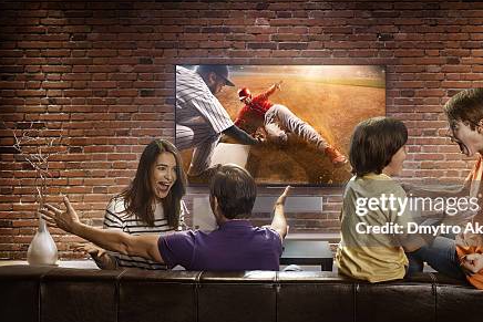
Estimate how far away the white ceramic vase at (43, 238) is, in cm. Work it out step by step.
Edges: (41, 215), (41, 265)
Actual span ≈ 30.8 cm
Span in the image = 265 - 215 = 50 px
Focal length ≈ 690 px
Depth = focal length × actual span / span in the image = 690 × 30.8 / 50 = 425.0 cm
